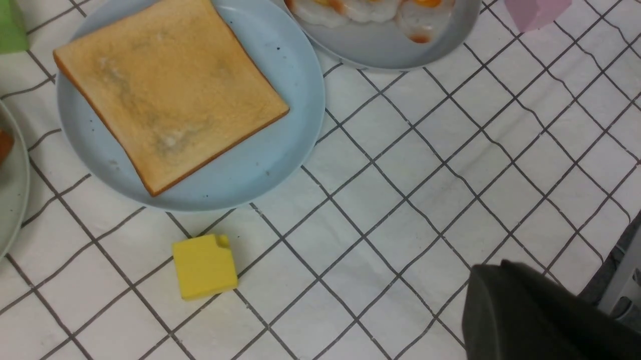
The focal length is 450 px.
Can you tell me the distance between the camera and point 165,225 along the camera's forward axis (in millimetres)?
318

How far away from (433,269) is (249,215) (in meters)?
0.147

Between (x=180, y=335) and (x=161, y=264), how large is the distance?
0.162ft

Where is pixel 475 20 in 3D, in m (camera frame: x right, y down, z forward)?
(0.133, -0.145, 0.397)

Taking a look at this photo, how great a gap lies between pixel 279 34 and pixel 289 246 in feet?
0.567

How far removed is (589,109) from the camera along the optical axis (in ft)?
1.375

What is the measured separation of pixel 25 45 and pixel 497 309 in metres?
0.365

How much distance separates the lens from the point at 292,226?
337 millimetres

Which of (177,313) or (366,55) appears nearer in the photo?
(177,313)

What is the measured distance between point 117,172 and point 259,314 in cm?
14.1

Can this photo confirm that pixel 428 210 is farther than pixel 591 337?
Yes

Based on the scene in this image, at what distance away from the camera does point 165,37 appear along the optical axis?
0.325 m

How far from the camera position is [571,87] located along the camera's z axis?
16.60 inches

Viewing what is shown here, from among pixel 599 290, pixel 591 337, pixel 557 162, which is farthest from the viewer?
pixel 599 290

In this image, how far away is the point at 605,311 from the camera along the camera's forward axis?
1.758ft

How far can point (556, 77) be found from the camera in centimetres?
42.2

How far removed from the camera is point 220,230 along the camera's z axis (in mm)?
326

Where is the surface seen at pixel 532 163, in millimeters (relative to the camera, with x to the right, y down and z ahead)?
(181, -19, 392)

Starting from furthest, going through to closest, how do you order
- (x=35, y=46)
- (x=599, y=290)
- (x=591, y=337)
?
(x=599, y=290) > (x=35, y=46) > (x=591, y=337)

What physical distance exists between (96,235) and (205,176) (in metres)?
0.082

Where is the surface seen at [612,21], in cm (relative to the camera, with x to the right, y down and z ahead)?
(28.9, -16.4, 45.2)

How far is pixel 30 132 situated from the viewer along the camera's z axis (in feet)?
1.029

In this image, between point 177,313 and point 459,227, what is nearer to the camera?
point 177,313
